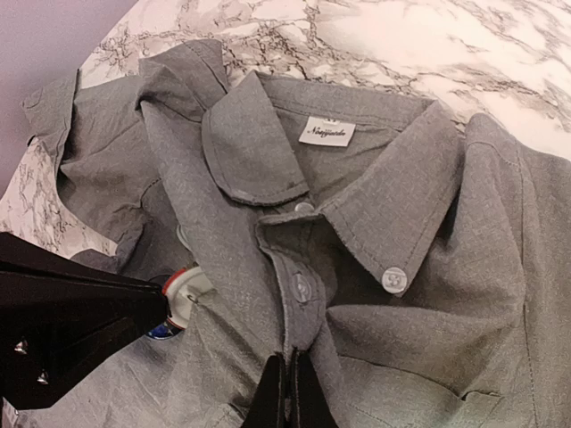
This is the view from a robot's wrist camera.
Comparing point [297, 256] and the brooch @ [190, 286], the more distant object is point [297, 256].
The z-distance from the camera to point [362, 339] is 12.9 centimeters.
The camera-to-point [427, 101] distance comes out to 18.0 centimeters.
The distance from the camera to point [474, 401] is 11.3 centimeters.
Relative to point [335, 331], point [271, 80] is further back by 8.8 centimeters.
